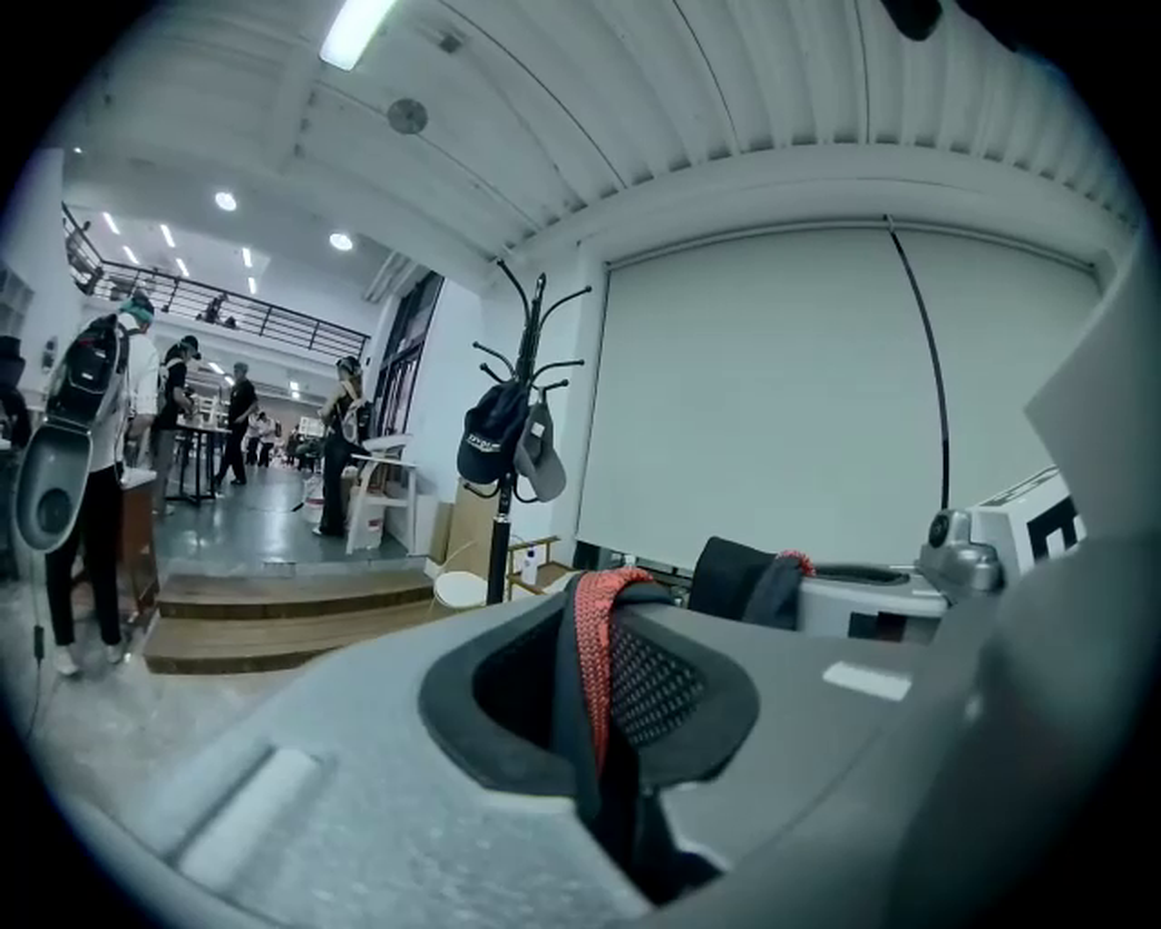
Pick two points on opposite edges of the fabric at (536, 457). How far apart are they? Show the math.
Physical size ≈ 22.4 cm
Opposite edges: (527, 418), (547, 499)
Size in the image = √((547 - 527)² + (499 - 418)²) = 83 px
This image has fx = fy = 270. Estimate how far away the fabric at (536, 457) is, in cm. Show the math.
Depth = focal length · physical size / size in the image = 270 · 22.4 / 83 = 72.9 cm
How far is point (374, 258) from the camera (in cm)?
399.0
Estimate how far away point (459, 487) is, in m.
1.950
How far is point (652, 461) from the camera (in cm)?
133.8
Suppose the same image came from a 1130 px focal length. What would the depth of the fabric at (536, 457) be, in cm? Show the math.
Depth = focal length · physical size / size in the image = 1130 · 22.4 / 83 = 305.0 cm
